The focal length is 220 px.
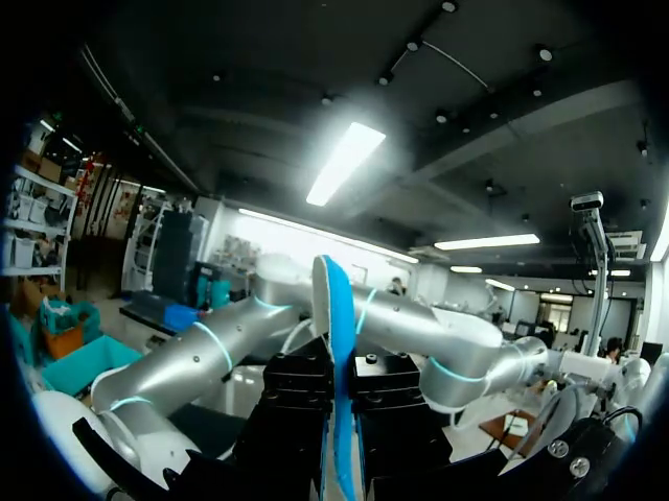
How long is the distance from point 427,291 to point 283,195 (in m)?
4.319

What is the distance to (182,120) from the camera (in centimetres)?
236.3

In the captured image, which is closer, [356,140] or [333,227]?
[356,140]

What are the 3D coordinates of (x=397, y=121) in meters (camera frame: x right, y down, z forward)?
(0.640, -1.525, 2.104)

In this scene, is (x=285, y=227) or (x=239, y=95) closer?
(x=239, y=95)

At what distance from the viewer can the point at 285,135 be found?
2701 millimetres

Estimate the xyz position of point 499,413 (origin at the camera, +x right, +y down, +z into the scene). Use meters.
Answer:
(2.005, 1.999, 1.700)

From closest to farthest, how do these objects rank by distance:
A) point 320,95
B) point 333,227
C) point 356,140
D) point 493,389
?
point 493,389, point 356,140, point 320,95, point 333,227

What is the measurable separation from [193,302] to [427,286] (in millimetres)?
5268

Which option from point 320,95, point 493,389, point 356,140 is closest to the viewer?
point 493,389

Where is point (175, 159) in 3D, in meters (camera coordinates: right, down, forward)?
(-3.553, -2.088, 3.397)

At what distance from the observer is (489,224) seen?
11.400ft

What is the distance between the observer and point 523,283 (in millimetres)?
4929

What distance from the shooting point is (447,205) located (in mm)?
3416

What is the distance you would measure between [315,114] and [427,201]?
7.748 feet

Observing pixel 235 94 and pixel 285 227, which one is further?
pixel 285 227

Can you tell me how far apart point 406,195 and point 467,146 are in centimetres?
187.9

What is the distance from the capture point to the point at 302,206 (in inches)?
199.77

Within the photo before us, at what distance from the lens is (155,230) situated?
9.305 feet

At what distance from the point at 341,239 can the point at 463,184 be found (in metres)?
3.296

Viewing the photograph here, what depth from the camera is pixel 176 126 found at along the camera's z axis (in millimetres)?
2481

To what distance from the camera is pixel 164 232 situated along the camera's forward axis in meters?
1.380

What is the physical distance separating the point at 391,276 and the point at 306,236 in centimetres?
237.8
